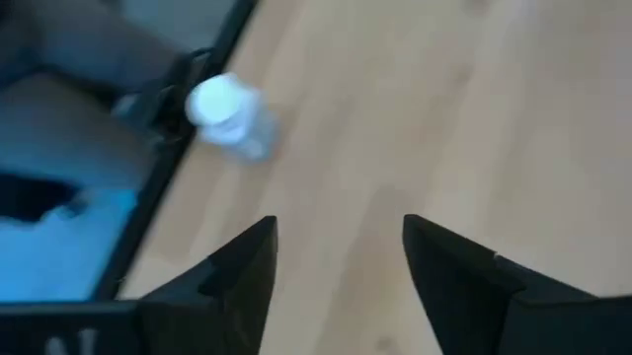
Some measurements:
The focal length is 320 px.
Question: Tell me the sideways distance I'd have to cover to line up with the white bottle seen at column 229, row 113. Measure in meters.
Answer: Left by 0.074 meters.

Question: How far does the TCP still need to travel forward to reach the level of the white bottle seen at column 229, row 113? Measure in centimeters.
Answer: 14.5 centimeters.

